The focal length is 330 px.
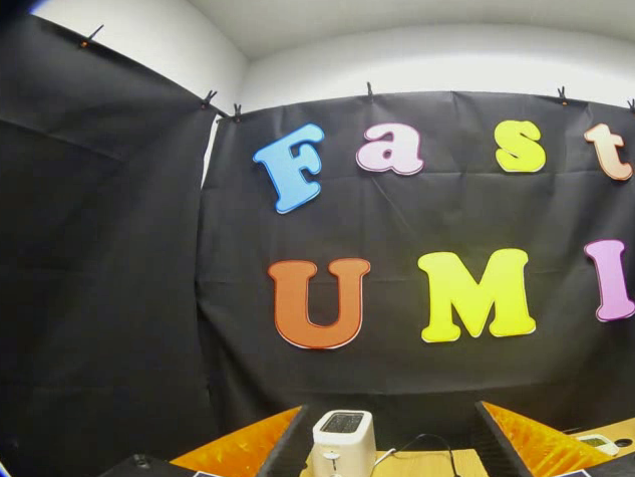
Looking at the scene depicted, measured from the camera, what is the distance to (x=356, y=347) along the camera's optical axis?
0.861m

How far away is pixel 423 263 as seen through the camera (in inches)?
35.50

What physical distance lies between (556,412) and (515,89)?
4.656ft

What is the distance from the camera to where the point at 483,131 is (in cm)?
99.3

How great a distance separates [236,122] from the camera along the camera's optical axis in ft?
4.191

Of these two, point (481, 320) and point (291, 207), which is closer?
point (481, 320)

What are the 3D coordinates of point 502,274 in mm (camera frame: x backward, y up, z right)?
(-822, -115, 538)

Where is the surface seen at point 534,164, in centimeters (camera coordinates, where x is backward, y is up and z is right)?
(-90.5, 32.1, 72.8)

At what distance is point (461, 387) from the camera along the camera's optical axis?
2.420 ft

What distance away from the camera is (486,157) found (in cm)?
96.0

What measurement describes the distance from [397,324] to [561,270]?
1.784 ft

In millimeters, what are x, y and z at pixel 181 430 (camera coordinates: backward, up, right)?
(-753, -623, -468)

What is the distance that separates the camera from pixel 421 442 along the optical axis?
0.703 meters

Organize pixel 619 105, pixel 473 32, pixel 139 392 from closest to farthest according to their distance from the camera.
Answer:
1. pixel 139 392
2. pixel 619 105
3. pixel 473 32

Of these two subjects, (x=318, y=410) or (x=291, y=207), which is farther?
(x=291, y=207)

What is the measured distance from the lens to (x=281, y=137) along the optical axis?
1.189m

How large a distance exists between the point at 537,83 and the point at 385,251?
1.218 m

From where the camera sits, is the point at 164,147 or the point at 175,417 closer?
the point at 175,417

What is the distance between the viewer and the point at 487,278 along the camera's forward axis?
832 millimetres

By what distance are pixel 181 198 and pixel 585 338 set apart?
4.615ft

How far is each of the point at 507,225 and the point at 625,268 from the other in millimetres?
435

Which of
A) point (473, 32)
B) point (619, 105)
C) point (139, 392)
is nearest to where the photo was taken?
point (139, 392)

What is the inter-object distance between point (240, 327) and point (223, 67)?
221.4cm
